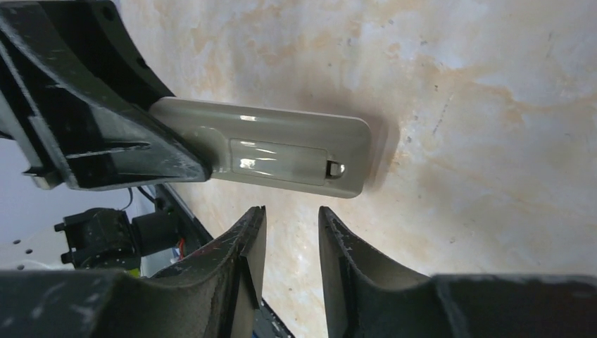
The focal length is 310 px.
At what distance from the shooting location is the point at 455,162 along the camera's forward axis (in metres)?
0.143

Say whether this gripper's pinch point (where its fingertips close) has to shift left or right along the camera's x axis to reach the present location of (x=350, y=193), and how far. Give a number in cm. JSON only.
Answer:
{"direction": "right", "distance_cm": 3.3}

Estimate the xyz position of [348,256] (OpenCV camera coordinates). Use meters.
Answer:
(0.014, 0.024, 0.085)

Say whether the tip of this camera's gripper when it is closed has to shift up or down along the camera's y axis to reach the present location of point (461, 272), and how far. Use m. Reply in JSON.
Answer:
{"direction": "down", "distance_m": 0.030}

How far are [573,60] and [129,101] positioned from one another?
0.220 metres

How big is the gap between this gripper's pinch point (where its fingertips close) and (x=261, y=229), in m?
0.026

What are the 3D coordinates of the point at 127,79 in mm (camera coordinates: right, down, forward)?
(-107, -57, 188)

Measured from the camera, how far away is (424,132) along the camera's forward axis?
15.2cm

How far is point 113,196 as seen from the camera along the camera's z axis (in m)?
0.713

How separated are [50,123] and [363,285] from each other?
0.185 metres

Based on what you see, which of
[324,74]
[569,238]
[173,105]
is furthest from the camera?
[324,74]

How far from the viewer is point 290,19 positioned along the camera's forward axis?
0.209m

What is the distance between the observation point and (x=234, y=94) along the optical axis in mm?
288

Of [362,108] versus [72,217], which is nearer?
[362,108]

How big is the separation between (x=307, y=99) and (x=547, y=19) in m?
0.134

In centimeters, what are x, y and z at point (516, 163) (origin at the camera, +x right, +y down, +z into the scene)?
(9.0, -0.3, 12.4)

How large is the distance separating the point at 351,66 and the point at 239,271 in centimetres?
13.7

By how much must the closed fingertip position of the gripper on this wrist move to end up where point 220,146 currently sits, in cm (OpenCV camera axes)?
(-4.1, -3.5, 2.5)

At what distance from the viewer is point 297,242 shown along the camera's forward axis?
10.12 inches

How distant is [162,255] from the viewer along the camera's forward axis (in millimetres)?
533

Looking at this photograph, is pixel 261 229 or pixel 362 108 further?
pixel 362 108

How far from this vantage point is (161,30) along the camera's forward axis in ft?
1.317

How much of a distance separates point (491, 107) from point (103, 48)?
8.34 inches

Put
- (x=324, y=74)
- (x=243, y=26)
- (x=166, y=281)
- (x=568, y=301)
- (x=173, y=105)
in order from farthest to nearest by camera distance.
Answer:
(x=243, y=26), (x=324, y=74), (x=173, y=105), (x=166, y=281), (x=568, y=301)

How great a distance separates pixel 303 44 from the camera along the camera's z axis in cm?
20.5

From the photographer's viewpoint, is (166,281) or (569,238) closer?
(166,281)
